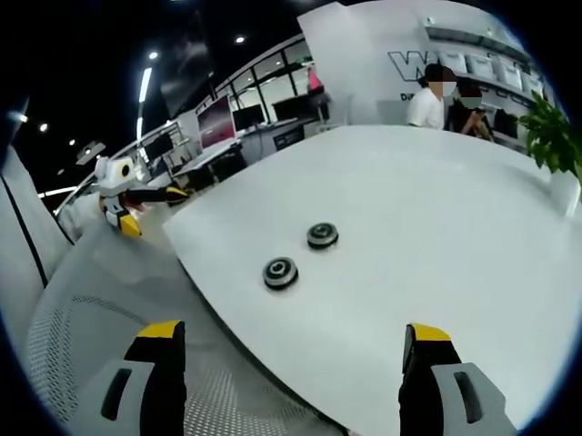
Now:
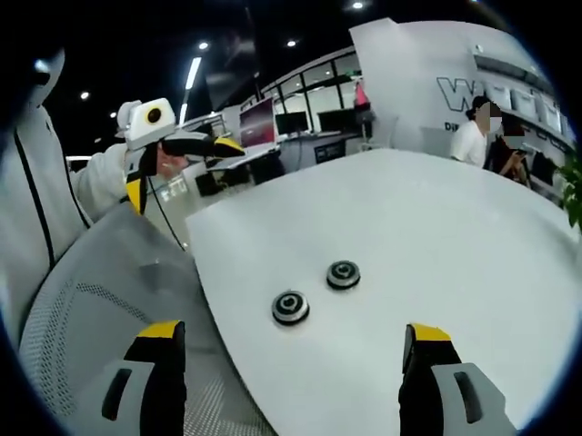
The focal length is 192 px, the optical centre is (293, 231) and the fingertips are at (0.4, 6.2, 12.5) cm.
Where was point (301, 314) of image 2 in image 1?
[291, 276]
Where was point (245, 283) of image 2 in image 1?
[231, 263]
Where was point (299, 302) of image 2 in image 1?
[287, 266]
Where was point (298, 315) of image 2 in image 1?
[288, 278]
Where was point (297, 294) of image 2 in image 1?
[284, 260]
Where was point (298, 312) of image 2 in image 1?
[288, 275]
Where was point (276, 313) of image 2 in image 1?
[267, 280]
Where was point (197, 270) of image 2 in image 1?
[183, 264]
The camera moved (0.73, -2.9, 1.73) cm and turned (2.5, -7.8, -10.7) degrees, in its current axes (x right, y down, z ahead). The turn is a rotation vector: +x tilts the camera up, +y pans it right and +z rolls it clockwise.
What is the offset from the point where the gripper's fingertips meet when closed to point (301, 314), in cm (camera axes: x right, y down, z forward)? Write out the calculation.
In image 1: (291, 276)
Lens distortion: too large to triangulate
Estimated depth ~ 19.2 cm
Right of the camera ~ 0.9 cm
Down from the camera ~ 8.9 cm
Offset = (right, down, depth) - fingertips = (0.9, 8.9, 19.2) - (0.4, 6.2, 12.5) = (0.5, 2.7, 6.7) cm
Between the fingers? no
